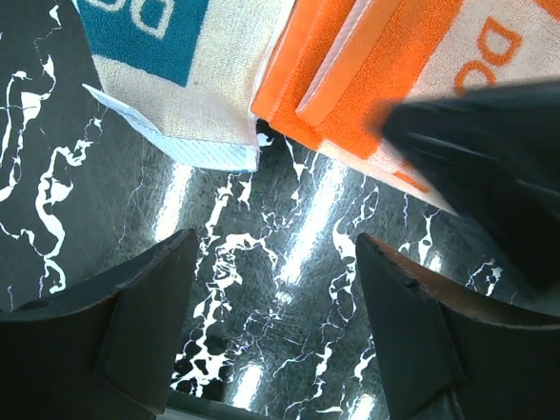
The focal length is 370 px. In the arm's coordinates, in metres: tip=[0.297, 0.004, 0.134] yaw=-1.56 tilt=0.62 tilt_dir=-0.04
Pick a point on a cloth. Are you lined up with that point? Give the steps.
Cloth: pixel (181, 33)
Spot straight below the gripper: (272, 180)
Offset right in the picture ~ -0.057 m
Offset up in the picture ~ 0.097 m
Picture right, in the arm's axes = (cos(yaw), sin(yaw)) = (cos(-1.56), sin(-1.56)) = (0.011, -1.000)
Picture up, in the arm's axes = (-sin(yaw), cos(yaw)) = (1.000, 0.011)
Move = offset right * picture right + offset up * picture up = -0.057 * (0.011, -1.000) + 0.097 * (1.000, 0.011) = (0.096, 0.058) m
Target = tip + move = (0.297, 0.004) + (0.096, 0.058) = (0.393, 0.062) m
Length of the move = sqrt(0.096**2 + 0.058**2) = 0.112 m
Lined up (within 0.02 m)? 0.112 >= 0.02, so no
